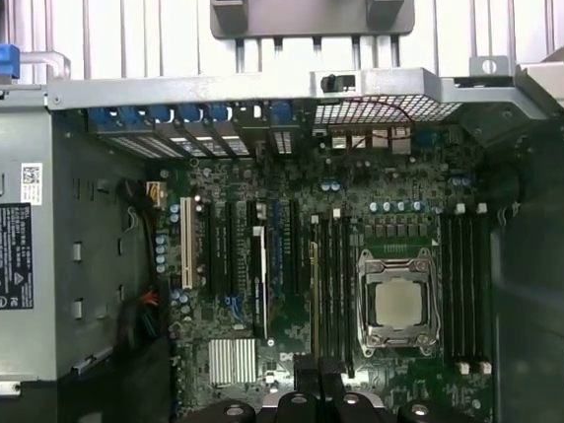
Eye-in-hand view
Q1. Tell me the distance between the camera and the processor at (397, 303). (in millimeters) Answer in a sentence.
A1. The camera sees the processor at (397, 303) at a depth of 361 millimeters.

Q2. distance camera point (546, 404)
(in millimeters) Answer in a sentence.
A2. Judging by eye, point (546, 404) is 283 millimeters from the camera.

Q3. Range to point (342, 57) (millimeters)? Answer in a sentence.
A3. The distance from the camera to point (342, 57) is 402 millimeters.

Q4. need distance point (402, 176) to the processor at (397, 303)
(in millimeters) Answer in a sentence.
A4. Point (402, 176) and the processor at (397, 303) sit about 121 millimeters from each other.

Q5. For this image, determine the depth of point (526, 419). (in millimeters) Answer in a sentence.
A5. From where the picture was taken, point (526, 419) is about 313 millimeters away.

